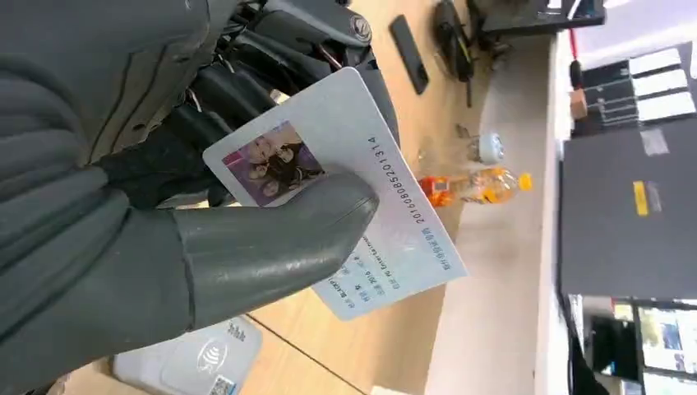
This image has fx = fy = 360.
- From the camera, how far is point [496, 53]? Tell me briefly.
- Looks like 126.4 cm.
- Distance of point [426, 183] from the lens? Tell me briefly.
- 74.4 cm or so.
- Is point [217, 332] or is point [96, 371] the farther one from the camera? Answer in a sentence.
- That would be point [217, 332].
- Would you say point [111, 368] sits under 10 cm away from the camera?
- no
